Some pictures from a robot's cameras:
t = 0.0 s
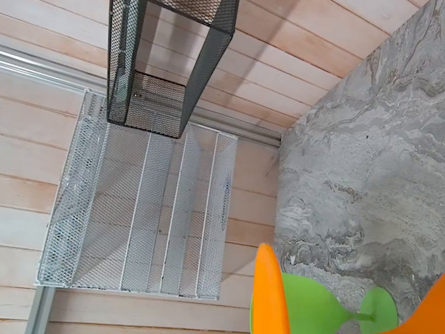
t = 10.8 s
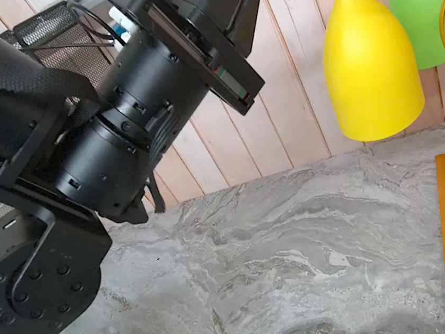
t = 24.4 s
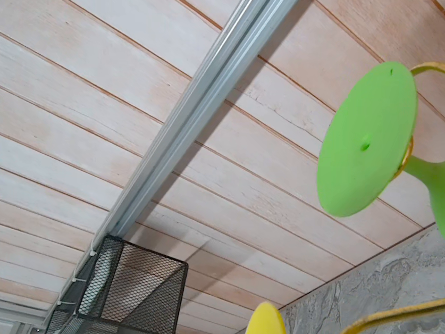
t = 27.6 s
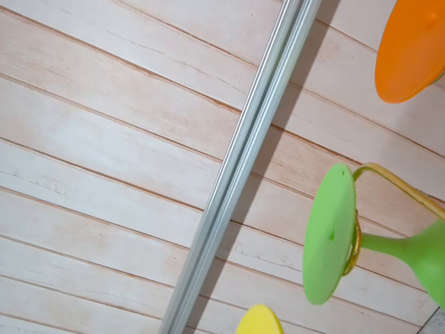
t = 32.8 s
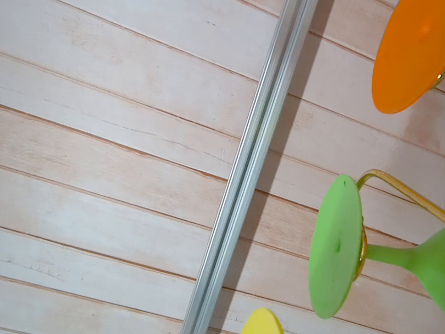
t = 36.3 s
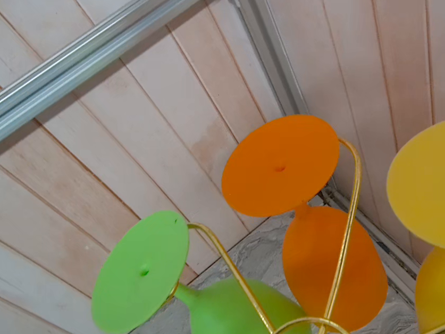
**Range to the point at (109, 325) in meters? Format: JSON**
{"estimate_m": 0.213}

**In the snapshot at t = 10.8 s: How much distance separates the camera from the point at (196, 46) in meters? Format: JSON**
{"estimate_m": 0.228}

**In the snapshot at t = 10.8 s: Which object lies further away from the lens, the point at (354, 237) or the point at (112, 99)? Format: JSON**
{"estimate": "point at (354, 237)"}

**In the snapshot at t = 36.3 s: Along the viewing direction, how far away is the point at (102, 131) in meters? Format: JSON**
{"estimate_m": 0.505}

